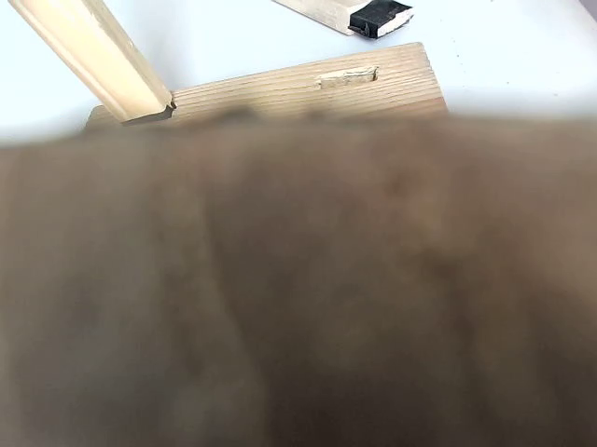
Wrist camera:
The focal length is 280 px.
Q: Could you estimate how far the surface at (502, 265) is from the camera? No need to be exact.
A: 0.07 m
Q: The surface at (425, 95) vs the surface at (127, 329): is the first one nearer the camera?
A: No
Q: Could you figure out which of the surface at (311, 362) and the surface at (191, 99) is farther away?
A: The surface at (191, 99)
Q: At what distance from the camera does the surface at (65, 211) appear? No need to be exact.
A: 0.09 m
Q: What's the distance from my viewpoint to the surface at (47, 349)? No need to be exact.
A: 0.06 m
